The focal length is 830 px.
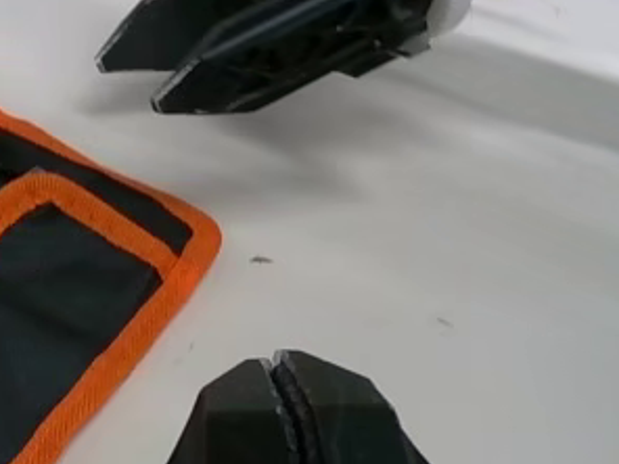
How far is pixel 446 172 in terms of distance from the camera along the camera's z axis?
33.4cm

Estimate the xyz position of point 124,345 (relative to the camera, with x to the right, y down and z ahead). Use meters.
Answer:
(-0.054, 0.033, 0.234)

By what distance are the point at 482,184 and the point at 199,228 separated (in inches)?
4.67

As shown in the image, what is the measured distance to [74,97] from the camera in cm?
31.8

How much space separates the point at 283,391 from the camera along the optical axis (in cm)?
8.3

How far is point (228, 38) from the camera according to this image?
0.259 m

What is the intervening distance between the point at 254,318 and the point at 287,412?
17.9 centimetres

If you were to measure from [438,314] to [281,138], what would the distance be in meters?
0.100

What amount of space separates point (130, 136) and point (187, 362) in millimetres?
107

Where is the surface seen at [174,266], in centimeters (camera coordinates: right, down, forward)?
(-4.3, 1.1, 26.1)

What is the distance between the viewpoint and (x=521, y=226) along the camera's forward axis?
0.318 m

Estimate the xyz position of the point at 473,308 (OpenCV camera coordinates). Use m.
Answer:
(0.053, 0.025, 0.278)

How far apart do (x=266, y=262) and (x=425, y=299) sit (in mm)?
54

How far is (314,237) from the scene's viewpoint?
29.1 centimetres

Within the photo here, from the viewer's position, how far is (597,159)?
364 mm

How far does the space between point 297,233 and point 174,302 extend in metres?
0.057

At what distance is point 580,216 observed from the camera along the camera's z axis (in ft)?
1.084

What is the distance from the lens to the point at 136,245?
0.260 meters
